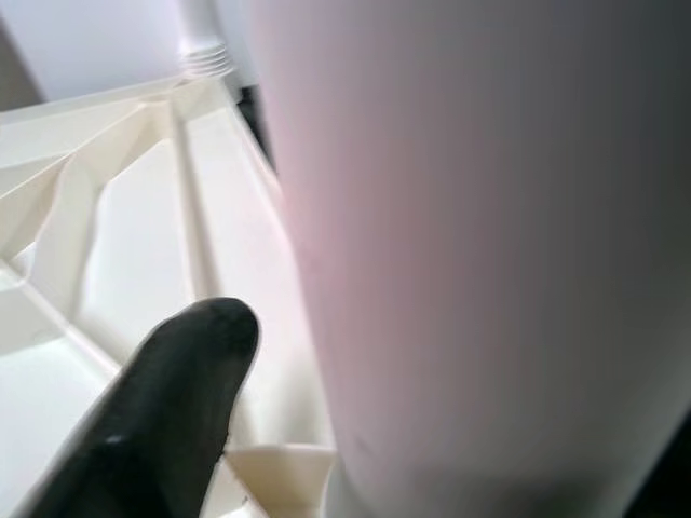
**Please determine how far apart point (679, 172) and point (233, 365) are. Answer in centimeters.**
7.8 cm.

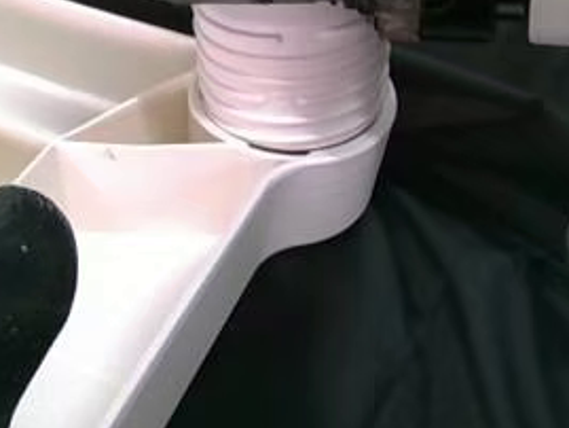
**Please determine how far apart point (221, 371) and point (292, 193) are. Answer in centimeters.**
4.7 cm.

